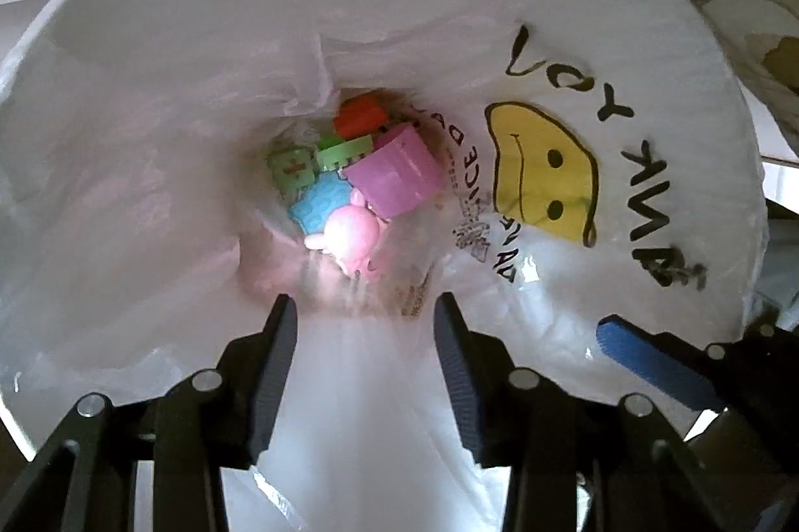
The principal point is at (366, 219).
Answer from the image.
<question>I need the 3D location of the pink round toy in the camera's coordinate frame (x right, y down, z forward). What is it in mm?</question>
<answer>(-12, 19, 323)</answer>
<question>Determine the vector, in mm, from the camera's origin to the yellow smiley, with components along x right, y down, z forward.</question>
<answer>(94, -19, 197)</answer>
